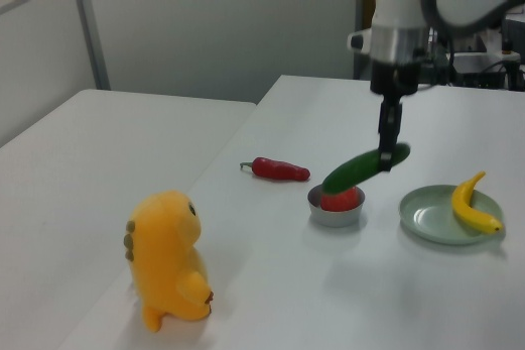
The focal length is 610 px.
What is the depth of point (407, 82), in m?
0.94
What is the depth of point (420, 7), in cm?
89.1
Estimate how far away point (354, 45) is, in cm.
98.9
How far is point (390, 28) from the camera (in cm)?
90.5
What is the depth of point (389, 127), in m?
0.95
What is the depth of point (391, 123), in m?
0.94
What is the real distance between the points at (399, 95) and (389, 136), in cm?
6.4
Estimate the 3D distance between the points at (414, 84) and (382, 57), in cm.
6.9
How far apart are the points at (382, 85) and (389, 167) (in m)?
0.14
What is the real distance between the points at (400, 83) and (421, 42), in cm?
6.4
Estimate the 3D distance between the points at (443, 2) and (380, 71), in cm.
17.3
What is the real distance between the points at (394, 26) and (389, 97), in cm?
10.6
